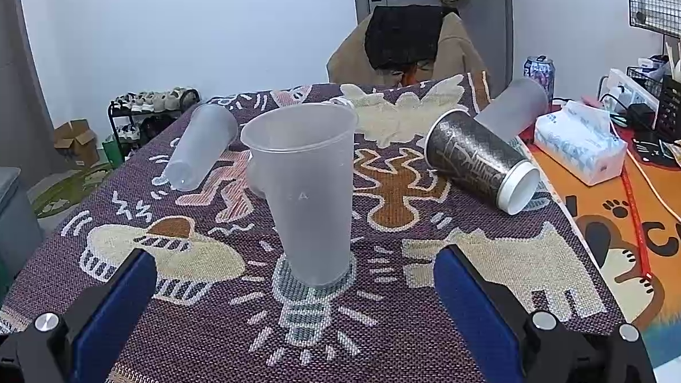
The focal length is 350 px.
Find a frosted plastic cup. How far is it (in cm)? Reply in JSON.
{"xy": [308, 169], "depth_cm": 24.2}
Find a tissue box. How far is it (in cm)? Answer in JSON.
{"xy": [574, 135], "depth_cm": 38.4}
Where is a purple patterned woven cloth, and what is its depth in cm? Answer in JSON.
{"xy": [349, 381], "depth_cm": 21.4}
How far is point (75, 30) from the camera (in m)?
2.184
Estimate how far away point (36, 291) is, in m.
0.315
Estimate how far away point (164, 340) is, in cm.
26.4
